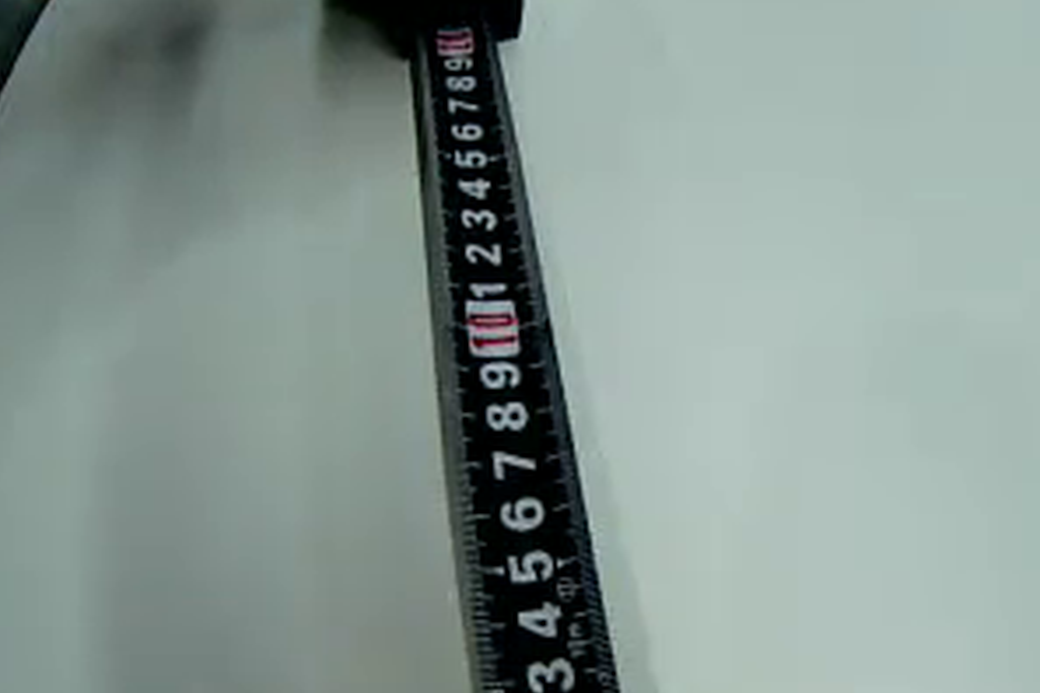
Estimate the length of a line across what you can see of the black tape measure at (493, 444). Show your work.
Physical size ≈ 2.3 cm
Edge pixels: (446, 453), (570, 430)
Apparent size = √((570 - 446)² + (453 - 430)²) = 126 px
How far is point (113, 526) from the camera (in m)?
0.145
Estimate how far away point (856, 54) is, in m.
0.193
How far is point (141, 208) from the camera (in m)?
0.182
